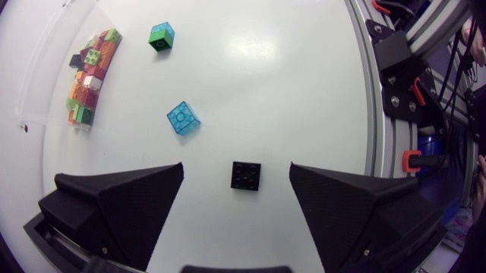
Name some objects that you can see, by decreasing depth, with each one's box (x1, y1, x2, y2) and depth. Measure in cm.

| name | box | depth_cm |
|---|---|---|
| orange toy brick | [97, 55, 111, 71] | 27.0 |
| orange toy brick | [100, 42, 116, 58] | 26.8 |
| green toy brick | [104, 29, 122, 45] | 26.6 |
| red toy brick | [87, 66, 106, 80] | 26.0 |
| red toy brick | [83, 91, 99, 109] | 25.4 |
| white toy brick | [83, 76, 103, 91] | 25.0 |
| green toy brick | [149, 30, 173, 52] | 24.1 |
| translucent blue toy brick | [151, 22, 175, 39] | 23.8 |
| translucent blue toy brick | [167, 102, 200, 136] | 21.2 |
| black toy brick | [231, 162, 260, 191] | 18.7 |

